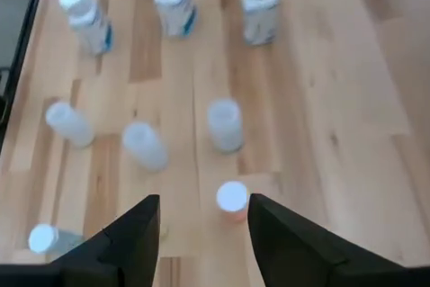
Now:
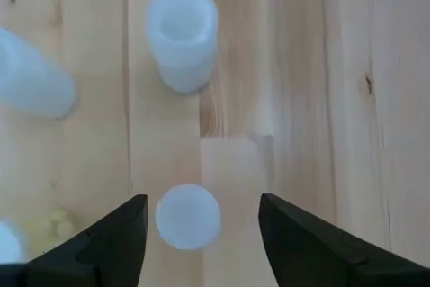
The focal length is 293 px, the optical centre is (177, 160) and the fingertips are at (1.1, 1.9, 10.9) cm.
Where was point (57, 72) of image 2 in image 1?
[159, 146]
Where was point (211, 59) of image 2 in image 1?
[240, 131]
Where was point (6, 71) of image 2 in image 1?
[143, 144]
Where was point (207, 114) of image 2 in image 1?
[241, 162]
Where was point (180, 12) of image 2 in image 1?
[222, 112]
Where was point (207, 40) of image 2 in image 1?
[235, 121]
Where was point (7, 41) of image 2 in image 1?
[146, 128]
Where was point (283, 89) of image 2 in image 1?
[284, 146]
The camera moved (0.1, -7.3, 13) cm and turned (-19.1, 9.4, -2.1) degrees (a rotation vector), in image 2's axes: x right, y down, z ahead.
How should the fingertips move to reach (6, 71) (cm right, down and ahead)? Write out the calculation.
In image 1: (143, 144)
Lens distortion: small
Without the rotation = (143, 144) rotated by (19.1, -9.4, 2.1) degrees = (90, 35)
Shift in x = 90 - 6 = 84 px
Pixels from centre = 90 - 177 = -87 px
Depth = (focal length × move right - pixels from centre × move ahead) / shift = (293 × 0.1 - (-87) × 13) / 84 = (29.3 - (-1131)) / 84 = 1160.3 / 84 = 13.8 cm
Right of the camera = (x - centre x) × depth / focal length = (6 - 177) × 13.8 / 293 = -8.1 cm
Down from the camera = (y - centre y) × depth / focal length = (71 - 160) × 13.8 / 293 = -4.2 cm
From the fingertips = (right, down, depth) - fingertips = (-8.1, -4.2, 13.8) - (1.1, 1.9, 10.9) = (-9.2, -6.1, 2.9) cm
Would closing now pinch that exact spot? no
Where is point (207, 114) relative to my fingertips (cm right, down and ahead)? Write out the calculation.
In image 1: (241, 162)
Lens distortion: small
Without the rotation = (241, 162) rotated by (19.1, -9.4, 2.1) degrees = (195, 63)
Shift in y = 63 - 114 = -51 px
Pixels from centre = 63 - 160 = -97 px
Depth = (focal length × move down - pixels from centre × move ahead) / shift = (293 × (-7.3) - (-97) × 13) / (-51) = (-2138.9 - (-1261)) / (-51) = -877.9 / (-51) = 17.2 cm
Right of the camera = (x - centre x) × depth / focal length = (207 - 177) × 17.2 / 293 = 1.8 cm
Down from the camera = (y - centre y) × depth / focal length = (114 - 160) × 17.2 / 293 = -2.7 cm
From the fingertips = (right, down, depth) - fingertips = (1.8, -2.7, 17.2) - (1.1, 1.9, 10.9) = (0.7, -4.6, 6.3) cm
Would closing now pinch that exact spot? no
